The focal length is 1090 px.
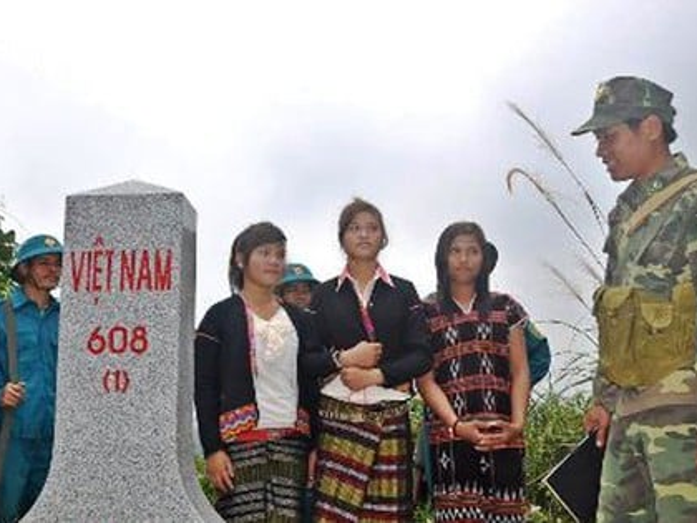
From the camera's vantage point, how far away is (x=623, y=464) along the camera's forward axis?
3519 mm

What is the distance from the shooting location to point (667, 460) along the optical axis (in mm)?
3359

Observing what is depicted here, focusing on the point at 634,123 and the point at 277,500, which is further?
the point at 277,500

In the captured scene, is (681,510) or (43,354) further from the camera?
(43,354)

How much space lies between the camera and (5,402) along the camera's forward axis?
177 inches

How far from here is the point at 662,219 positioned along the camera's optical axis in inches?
138

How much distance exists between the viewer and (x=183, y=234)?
14.8ft

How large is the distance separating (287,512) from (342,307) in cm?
86

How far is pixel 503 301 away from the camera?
4671mm

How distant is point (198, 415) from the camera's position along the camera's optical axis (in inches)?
176

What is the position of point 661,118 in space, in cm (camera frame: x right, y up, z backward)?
(102, 47, -363)

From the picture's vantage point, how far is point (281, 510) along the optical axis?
4.28 meters

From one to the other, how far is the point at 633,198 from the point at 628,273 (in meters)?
0.26

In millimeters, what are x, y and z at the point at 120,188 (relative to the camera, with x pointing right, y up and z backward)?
(-960, 307, -4570)

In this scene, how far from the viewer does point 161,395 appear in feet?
14.4

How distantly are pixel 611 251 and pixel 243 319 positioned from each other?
1539mm

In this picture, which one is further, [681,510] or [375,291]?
[375,291]

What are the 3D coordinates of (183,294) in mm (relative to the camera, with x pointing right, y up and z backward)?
(-679, -137, -4476)

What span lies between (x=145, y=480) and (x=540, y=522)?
8.61 ft

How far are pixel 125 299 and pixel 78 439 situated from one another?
0.59m

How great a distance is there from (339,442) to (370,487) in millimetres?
214
